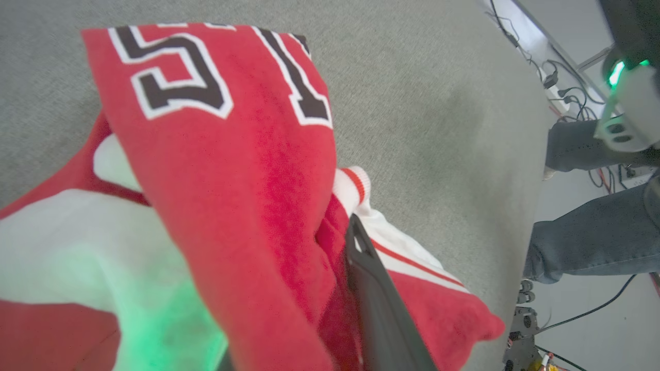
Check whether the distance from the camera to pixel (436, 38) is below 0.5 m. Yes.
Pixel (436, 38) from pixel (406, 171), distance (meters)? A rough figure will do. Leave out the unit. 0.21
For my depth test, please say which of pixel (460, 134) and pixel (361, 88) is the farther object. pixel (460, 134)
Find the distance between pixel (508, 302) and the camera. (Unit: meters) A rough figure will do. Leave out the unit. 0.26
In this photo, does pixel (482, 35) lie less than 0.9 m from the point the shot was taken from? Yes.
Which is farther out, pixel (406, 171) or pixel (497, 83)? pixel (497, 83)
